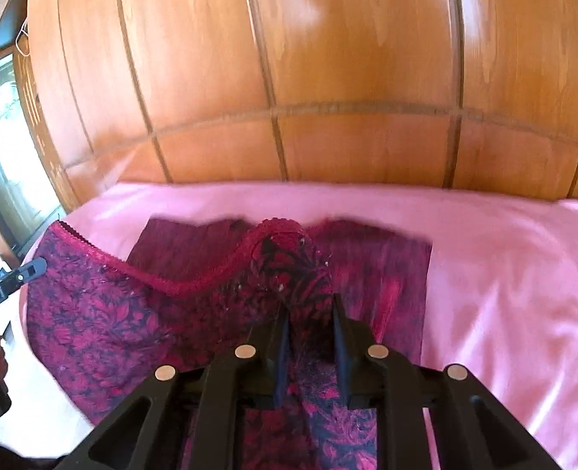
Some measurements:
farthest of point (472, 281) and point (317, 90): point (317, 90)
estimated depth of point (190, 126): 0.582 m
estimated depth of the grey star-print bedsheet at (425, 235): not in frame
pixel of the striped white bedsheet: no striped white bedsheet in view
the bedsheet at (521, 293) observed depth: 0.221 m
